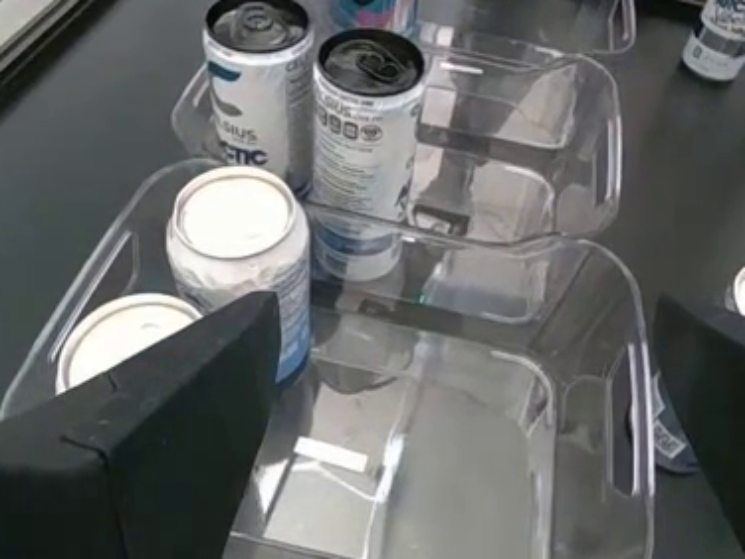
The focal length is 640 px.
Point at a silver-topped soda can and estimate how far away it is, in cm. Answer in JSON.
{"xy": [240, 224], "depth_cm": 28.9}
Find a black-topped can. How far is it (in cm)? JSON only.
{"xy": [371, 64], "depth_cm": 31.7}
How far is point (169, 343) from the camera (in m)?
0.082
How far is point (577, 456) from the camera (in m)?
0.341
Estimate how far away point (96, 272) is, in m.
0.290
